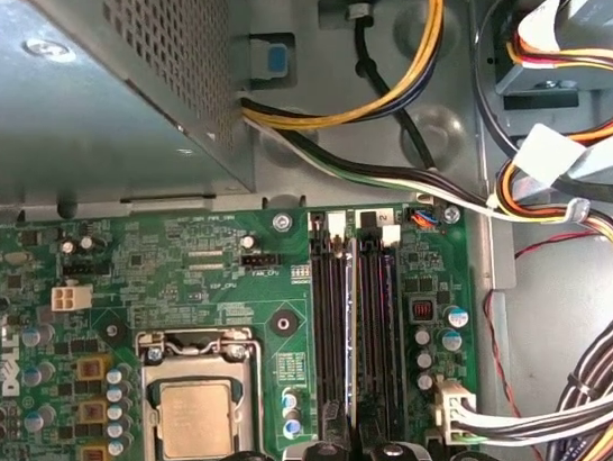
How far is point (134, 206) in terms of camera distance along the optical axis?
205 millimetres

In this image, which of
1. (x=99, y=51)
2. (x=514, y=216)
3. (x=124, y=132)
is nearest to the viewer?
(x=99, y=51)

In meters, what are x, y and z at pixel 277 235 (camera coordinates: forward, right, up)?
(0.195, -0.012, -0.002)

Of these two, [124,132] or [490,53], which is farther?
[490,53]

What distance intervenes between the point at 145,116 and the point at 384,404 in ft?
0.455

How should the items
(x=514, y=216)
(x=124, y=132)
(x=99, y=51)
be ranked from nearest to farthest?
(x=99, y=51)
(x=124, y=132)
(x=514, y=216)

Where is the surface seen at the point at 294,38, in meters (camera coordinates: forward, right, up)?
(0.212, -0.005, 0.090)

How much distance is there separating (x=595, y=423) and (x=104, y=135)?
16.1 cm

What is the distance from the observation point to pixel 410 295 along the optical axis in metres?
0.185

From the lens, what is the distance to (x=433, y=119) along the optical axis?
20.5 centimetres

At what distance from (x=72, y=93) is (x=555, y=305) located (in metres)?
0.203

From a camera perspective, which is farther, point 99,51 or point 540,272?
point 540,272

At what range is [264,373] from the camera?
0.189 meters

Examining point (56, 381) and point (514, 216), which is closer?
point (514, 216)

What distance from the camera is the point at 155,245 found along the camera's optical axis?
0.650 feet

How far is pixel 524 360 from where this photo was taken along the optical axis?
0.197 metres

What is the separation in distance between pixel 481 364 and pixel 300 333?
81mm

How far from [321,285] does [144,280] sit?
0.078m

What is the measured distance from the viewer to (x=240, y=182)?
0.180 meters

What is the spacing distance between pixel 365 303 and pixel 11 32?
0.143 meters

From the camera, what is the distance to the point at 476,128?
7.94 inches

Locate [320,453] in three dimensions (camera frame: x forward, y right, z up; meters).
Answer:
(0.098, 0.003, -0.050)

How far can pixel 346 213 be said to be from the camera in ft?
0.624
